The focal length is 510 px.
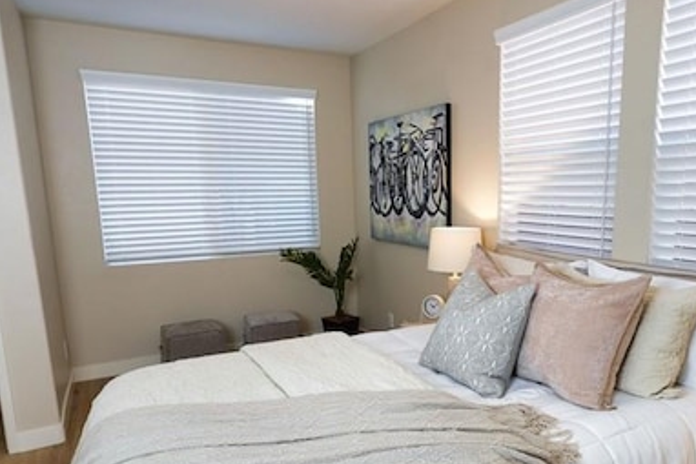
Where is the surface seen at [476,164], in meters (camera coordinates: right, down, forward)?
(0.79, -0.40, 3.09)

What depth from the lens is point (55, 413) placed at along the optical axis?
10.4ft

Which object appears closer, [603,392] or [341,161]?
[603,392]

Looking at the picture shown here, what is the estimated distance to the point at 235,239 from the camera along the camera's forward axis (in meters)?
4.56

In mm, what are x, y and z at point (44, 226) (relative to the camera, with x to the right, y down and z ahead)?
(-1952, -10, 3737)

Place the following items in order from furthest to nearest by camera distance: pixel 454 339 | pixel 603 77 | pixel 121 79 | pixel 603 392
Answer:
pixel 121 79
pixel 603 77
pixel 454 339
pixel 603 392

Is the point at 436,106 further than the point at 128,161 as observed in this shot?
No

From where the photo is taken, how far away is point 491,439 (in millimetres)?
1291

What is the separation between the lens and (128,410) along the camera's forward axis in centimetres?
167

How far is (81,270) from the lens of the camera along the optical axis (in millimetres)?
4142

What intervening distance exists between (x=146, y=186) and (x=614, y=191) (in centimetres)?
343

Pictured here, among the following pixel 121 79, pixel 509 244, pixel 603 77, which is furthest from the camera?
pixel 121 79

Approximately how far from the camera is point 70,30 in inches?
158

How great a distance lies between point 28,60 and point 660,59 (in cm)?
387

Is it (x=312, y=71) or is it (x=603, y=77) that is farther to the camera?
(x=312, y=71)

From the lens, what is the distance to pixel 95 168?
4.15 meters

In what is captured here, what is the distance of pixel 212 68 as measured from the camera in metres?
4.34

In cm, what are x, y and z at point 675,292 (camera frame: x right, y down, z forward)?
(117, 21, 167)

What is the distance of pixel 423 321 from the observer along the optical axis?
3261 mm

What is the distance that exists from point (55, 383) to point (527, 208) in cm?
293

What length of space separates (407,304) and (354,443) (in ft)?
8.85

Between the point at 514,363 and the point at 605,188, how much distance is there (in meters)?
1.01

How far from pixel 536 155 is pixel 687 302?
1.23 metres
